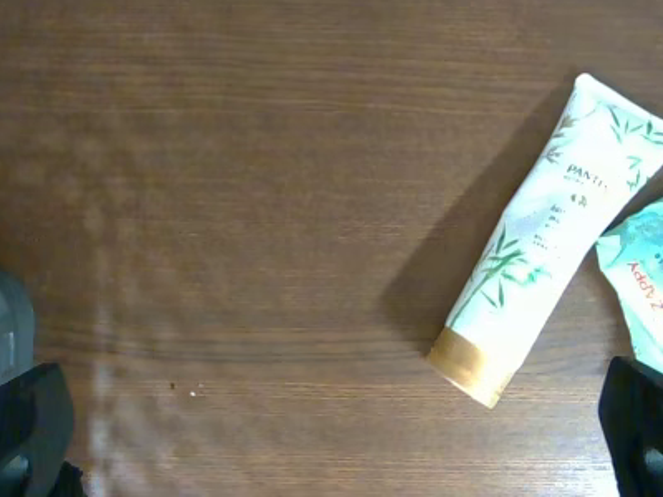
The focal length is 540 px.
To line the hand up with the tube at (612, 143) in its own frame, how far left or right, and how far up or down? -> 16.9 cm right, 4.2 cm down
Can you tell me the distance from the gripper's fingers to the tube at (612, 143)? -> 29.9 cm
